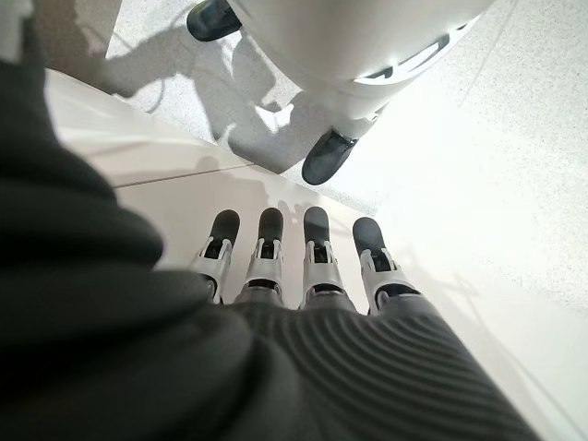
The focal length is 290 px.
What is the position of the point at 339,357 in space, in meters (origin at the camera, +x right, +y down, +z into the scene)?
(0.008, 0.025, 0.057)

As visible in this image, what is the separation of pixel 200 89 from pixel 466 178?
1.693ft

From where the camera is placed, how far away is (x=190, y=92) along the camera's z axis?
0.528 metres

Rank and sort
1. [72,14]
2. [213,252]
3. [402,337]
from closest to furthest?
[402,337] → [213,252] → [72,14]

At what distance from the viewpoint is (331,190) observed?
0.577 meters

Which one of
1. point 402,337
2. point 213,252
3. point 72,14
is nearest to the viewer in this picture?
point 402,337

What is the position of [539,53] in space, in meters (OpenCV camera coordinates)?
(0.401, -0.275, 0.503)

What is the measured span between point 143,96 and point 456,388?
631mm

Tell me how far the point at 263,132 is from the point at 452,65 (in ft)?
1.124

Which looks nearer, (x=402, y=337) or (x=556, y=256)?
(x=402, y=337)

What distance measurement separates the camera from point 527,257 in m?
0.585

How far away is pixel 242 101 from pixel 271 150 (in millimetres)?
106

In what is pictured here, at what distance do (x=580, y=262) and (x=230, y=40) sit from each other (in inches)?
29.33

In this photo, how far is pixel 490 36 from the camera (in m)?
0.500

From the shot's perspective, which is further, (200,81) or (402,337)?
(200,81)

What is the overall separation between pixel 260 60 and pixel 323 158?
0.689ft

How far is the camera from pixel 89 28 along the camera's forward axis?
507 mm

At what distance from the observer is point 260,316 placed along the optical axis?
65 mm

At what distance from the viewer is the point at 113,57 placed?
0.516 metres

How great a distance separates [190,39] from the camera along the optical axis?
0.507m

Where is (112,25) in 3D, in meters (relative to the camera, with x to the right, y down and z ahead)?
(-0.334, -0.359, 0.505)

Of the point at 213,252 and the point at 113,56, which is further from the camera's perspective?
the point at 113,56

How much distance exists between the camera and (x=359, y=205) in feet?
1.905
